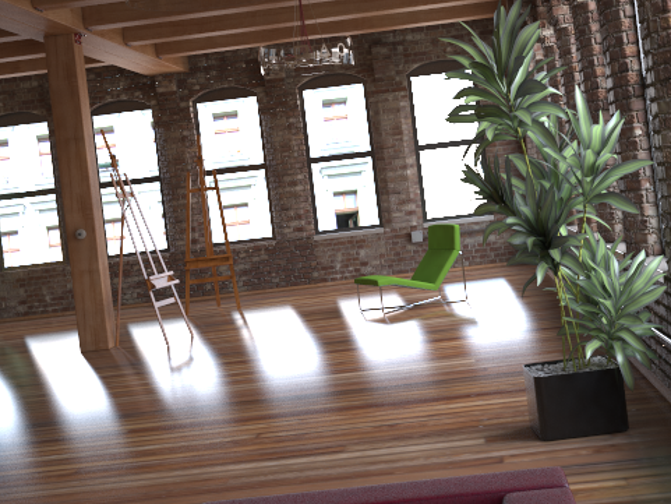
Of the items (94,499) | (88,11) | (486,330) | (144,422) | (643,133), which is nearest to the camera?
(94,499)

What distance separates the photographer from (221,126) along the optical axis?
17.0 m

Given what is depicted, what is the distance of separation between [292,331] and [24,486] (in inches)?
219

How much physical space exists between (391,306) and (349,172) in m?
4.21

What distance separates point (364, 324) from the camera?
11.6 meters

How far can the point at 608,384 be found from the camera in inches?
229

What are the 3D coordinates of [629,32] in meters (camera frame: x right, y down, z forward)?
(1.71, -1.27, 7.06)

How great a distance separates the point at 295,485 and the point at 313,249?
11.2 m

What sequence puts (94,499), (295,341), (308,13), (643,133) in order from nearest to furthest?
(94,499), (643,133), (295,341), (308,13)

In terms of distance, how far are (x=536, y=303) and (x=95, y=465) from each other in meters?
5.92

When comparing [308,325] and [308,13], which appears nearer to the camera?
[308,325]

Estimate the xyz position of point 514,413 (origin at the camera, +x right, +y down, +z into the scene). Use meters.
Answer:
(0.95, 0.86, 6.58)

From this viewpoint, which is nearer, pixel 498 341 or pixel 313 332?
pixel 498 341

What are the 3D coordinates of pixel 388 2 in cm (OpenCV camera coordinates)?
(57, -268, 1311)

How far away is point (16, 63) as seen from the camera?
15037mm

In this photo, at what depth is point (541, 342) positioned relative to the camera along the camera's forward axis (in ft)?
29.6

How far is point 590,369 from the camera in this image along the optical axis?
592 cm

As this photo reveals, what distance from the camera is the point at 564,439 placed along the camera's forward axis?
5833mm

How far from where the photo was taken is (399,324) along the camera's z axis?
1125 cm

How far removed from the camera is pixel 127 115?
17.1 m

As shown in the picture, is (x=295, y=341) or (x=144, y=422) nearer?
(x=144, y=422)

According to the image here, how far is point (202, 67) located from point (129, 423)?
9631mm

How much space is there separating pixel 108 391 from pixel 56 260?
27.3 ft
